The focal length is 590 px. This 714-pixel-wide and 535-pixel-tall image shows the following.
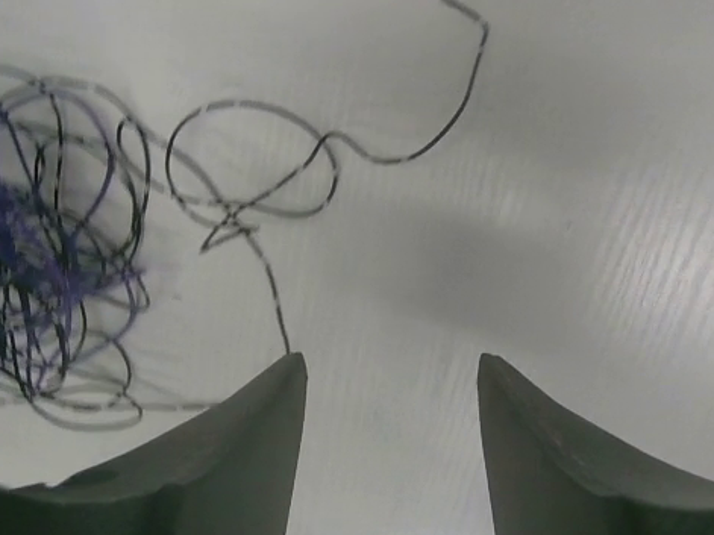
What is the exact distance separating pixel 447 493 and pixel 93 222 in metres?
0.191

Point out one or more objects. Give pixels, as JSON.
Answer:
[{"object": "loose black strand", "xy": [228, 212]}]

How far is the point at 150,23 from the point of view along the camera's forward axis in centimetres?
25.2

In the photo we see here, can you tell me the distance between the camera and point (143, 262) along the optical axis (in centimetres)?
26.3

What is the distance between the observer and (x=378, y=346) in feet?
0.775

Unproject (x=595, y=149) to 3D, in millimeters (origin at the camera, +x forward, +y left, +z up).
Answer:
(208, -85, 42)

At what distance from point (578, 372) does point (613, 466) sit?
146 mm

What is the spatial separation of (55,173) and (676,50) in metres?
0.254

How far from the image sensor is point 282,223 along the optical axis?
243 millimetres

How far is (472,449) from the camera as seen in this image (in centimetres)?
22.9

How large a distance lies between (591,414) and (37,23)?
28.1 cm

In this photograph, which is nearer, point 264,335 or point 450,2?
point 450,2

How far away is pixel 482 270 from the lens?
222 mm

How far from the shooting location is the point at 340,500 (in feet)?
0.811

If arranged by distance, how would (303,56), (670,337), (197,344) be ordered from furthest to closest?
(197,344) > (303,56) > (670,337)

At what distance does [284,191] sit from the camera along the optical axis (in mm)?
242

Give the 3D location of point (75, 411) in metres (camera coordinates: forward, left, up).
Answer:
(0.281, 0.131, -0.067)

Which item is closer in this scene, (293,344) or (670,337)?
(670,337)
